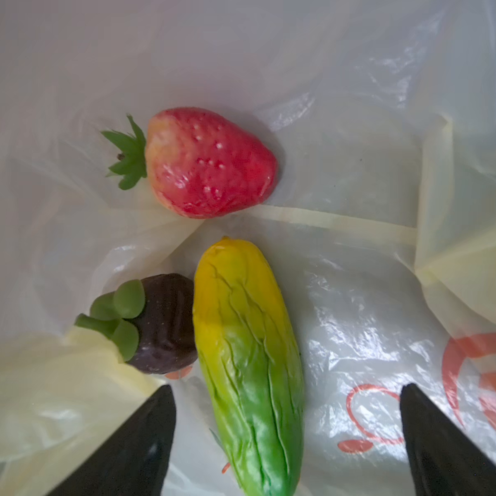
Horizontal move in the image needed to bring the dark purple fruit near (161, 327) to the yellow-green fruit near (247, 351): right.
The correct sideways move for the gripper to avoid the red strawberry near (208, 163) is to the right.
